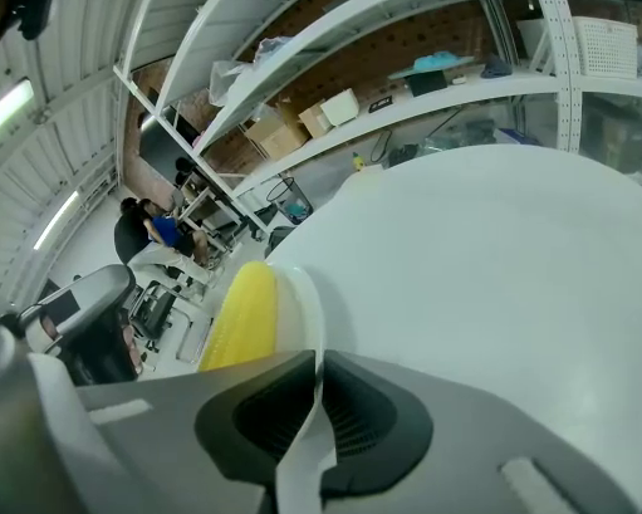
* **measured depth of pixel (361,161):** 98 cm.
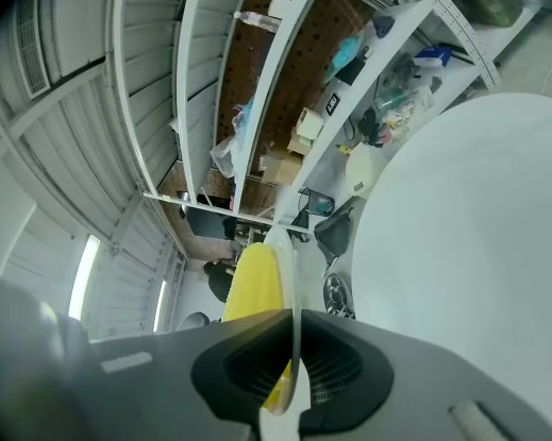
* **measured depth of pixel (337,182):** 133 cm.
